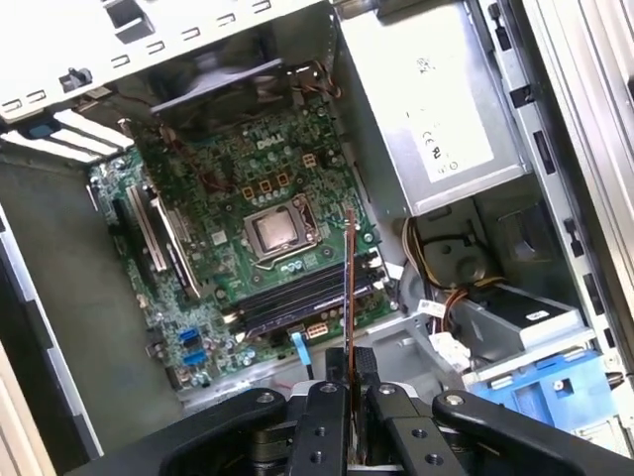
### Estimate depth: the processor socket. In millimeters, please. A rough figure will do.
384 mm.

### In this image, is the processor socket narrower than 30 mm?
No.

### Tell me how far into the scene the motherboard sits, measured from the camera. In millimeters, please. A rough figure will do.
389 mm.

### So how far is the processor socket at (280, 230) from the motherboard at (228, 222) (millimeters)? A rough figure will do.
54 mm.

